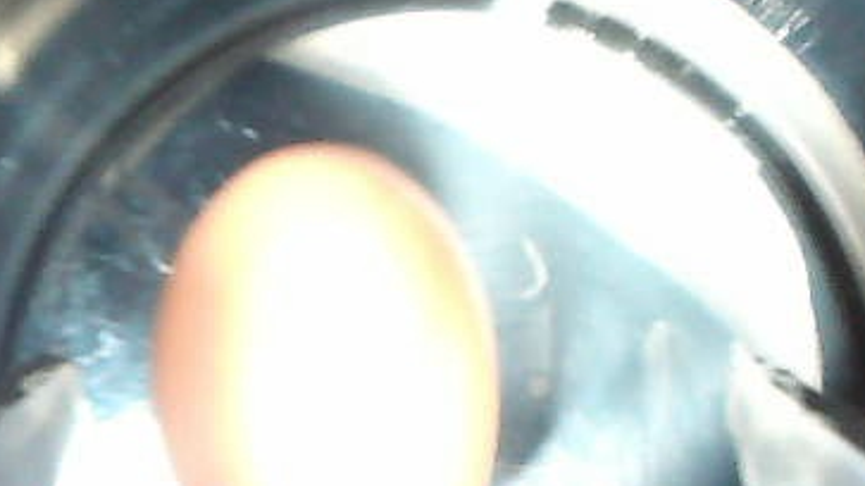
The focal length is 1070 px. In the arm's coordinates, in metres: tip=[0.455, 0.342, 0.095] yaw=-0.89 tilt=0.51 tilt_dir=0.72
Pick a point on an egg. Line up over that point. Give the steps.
Egg: at (322, 344)
Where the gripper would land: (423, 380)
Offset right in the picture ≈ -0.010 m
Offset up in the picture ≈ 0.005 m
Picture right, in the arm's axes = (cos(yaw), sin(yaw)) = (cos(-0.89), sin(-0.89)) = (0.629, -0.777)
Picture up, in the arm's axes = (-sin(yaw), cos(yaw)) = (0.777, 0.629)
Move = offset right × picture right + offset up × picture up = -0.010 × (0.629, -0.777) + 0.005 × (0.777, 0.629) = (-0.002, 0.011) m
New position = tip + move = (0.455, 0.342) + (-0.002, 0.011) = (0.453, 0.353) m
Length of the move = √((-0.002)² + 0.011²) = 0.011 m
Lined up before the move (within 0.02 m)? 0.011 < 0.02, so yes
